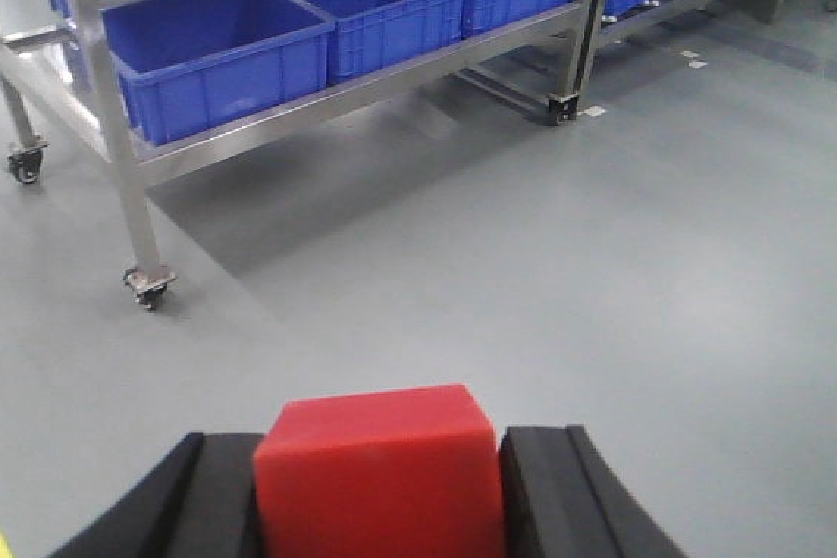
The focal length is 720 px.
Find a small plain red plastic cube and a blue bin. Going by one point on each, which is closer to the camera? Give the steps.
Small plain red plastic cube: pixel (378, 485), depth ~ 10.0 cm
Blue bin: pixel (178, 81), depth ~ 140.5 cm
Compare the depths: 10.0 < 140.5
Closer: small plain red plastic cube
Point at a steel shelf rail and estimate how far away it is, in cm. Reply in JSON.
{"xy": [31, 78], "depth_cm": 166.3}
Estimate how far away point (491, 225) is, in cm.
191.3
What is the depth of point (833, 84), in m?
2.577
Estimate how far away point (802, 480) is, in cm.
132.9
